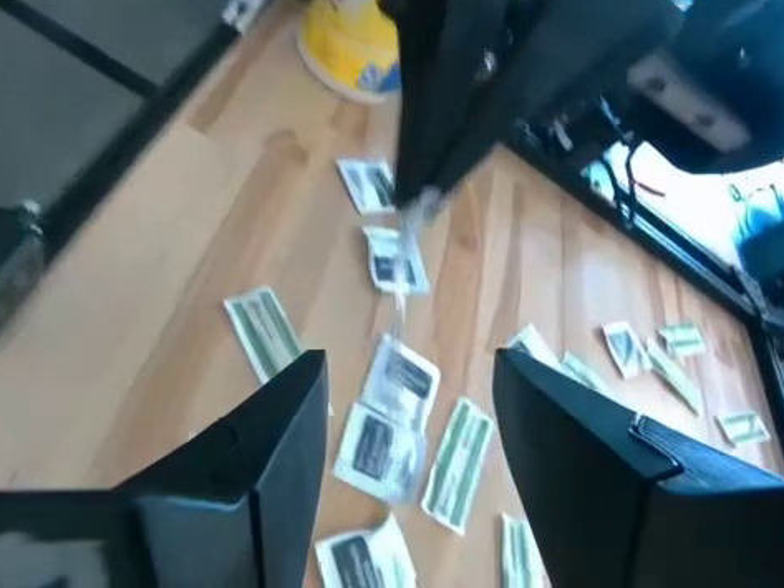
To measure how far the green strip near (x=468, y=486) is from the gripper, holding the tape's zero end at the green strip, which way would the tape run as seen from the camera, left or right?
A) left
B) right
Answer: A) left
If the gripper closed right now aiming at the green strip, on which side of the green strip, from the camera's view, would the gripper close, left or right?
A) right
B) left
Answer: B) left
